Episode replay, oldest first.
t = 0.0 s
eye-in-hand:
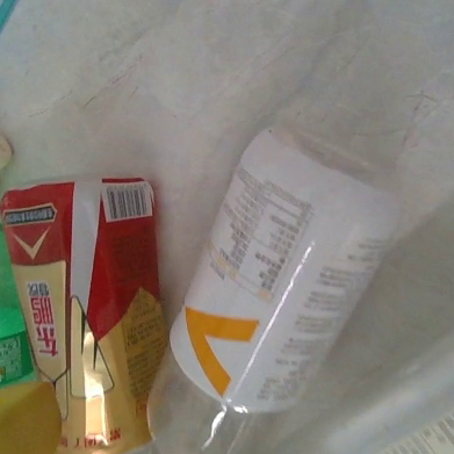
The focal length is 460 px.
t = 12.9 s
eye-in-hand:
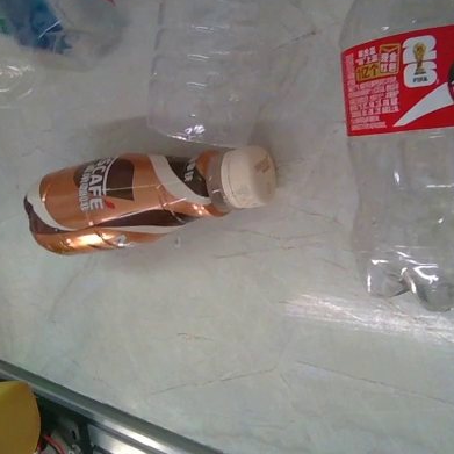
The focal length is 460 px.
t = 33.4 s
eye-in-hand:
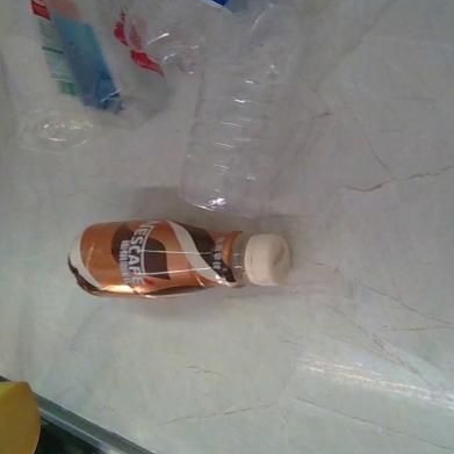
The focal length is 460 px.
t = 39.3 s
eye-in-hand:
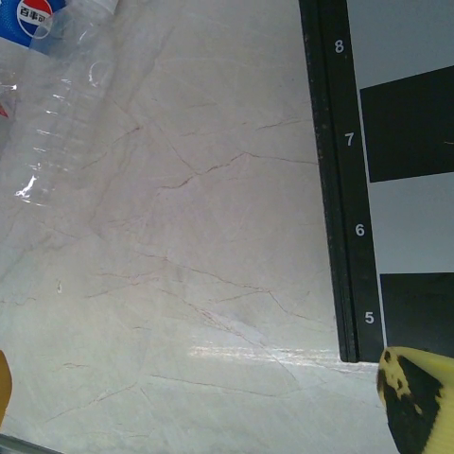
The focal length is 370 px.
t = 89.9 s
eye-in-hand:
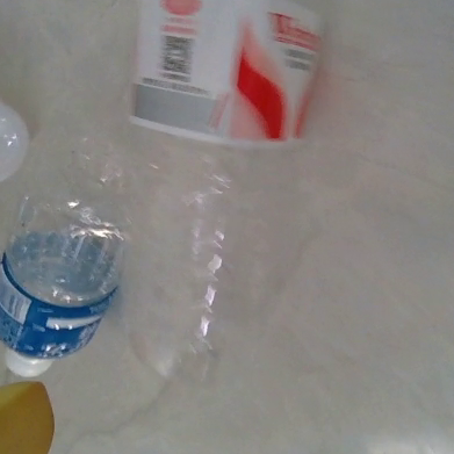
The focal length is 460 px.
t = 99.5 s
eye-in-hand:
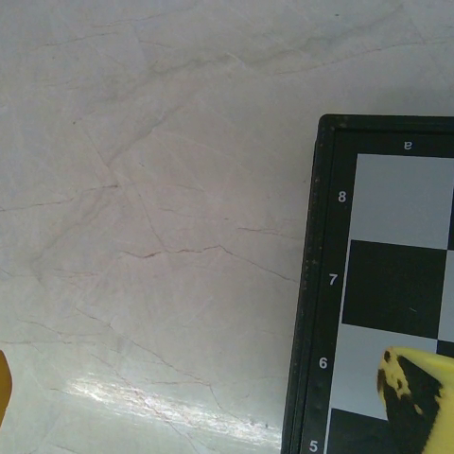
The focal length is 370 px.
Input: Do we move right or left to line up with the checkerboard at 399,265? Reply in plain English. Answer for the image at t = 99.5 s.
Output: Hmm, right.
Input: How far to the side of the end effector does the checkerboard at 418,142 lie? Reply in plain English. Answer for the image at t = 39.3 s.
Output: Roughly 9.0 centimeters right.
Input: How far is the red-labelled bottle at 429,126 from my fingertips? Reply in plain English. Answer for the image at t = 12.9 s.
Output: Estimated at 10.5 centimeters.
